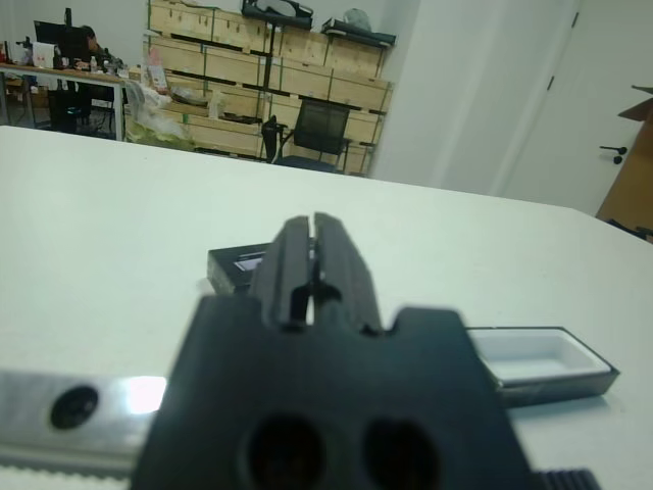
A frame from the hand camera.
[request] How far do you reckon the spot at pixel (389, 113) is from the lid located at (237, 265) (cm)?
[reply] 264.1 centimeters.
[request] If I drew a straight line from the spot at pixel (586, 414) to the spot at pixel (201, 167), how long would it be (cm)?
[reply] 56.8 centimeters.
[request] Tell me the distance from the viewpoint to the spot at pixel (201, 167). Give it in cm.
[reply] 54.0 centimeters.
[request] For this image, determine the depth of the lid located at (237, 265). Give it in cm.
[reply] 22.0 centimeters.
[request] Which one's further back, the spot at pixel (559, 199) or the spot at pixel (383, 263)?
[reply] The spot at pixel (559, 199).
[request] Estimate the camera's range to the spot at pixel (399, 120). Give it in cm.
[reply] 251.5 centimeters.
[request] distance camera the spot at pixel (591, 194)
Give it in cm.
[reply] 185.5 centimeters.
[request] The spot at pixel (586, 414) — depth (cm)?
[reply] 18.5 centimeters.
